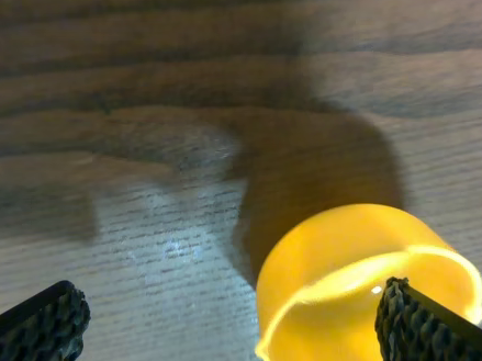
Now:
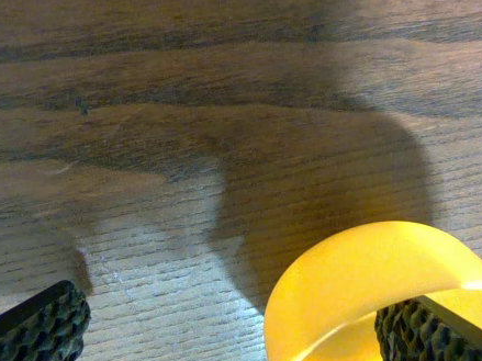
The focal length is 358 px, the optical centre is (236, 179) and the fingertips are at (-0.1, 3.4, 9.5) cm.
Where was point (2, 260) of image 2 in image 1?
[36, 238]
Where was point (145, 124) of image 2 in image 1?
[157, 122]
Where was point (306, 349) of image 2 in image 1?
[288, 305]
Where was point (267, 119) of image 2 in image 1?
[257, 118]
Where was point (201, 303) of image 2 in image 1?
[202, 280]
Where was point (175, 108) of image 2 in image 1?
[181, 109]
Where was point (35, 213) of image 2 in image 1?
[64, 197]
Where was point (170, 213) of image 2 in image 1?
[177, 198]
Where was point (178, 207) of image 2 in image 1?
[183, 193]
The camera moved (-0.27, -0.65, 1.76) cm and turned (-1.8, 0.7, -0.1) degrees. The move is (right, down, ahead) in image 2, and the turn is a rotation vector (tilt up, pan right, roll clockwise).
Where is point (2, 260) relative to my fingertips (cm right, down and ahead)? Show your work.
Match in image 1: (36, 238)
Lens distortion: small
With the camera's turn undone = (36, 238) rotated by (1.8, -0.7, 0.1) degrees = (31, 227)
Shift in y = 227 - 260 = -33 px
Pixels from centre = 227 - 179 = 48 px
Depth = (focal length · move down - pixels from centre · move ahead) / shift = (358 · (-0.65) - 48 · 1.76) / (-33) = (-232.7 - 84.48) / (-33) = -317.18 / (-33) = 9.6 cm
Right of the camera = (x - centre x) · depth / focal length = (2 - 236) · 9.6 / 358 = -6.3 cm
Down from the camera = (y - centre y) · depth / focal length = (260 - 179) · 9.6 / 358 = 2.2 cm
From the fingertips = (right, down, depth) - fingertips = (-6.3, 2.2, 9.6) - (-0.1, 3.4, 9.5) = (-6.2, -1.2, 0.1) cm
Between the fingers? no
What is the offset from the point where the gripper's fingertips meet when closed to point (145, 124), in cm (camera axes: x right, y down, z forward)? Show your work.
Match in image 1: (157, 122)
Lens distortion: small
With the camera's turn undone = (157, 122) rotated by (1.8, -0.7, 0.1) degrees = (152, 110)
Shift in y = 110 - 124 = -14 px
Pixels from centre = 110 - 179 = -69 px
Depth = (focal length · move down - pixels from centre · move ahead) / shift = (358 · (-0.65) - (-69) · 1.76) / (-14) = (-232.7 - (-121.44)) / (-14) = -111.26 / (-14) = 7.9 cm
Right of the camera = (x - centre x) · depth / focal length = (145 - 236) · 7.9 / 358 = -2.0 cm
Down from the camera = (y - centre y) · depth / focal length = (124 - 179) · 7.9 / 358 = -1.2 cm
From the fingertips = (right, down, depth) - fingertips = (-2.0, -1.2, 7.9) - (-0.1, 3.4, 9.5) = (-1.9, -4.6, -1.6) cm
Between the fingers? no
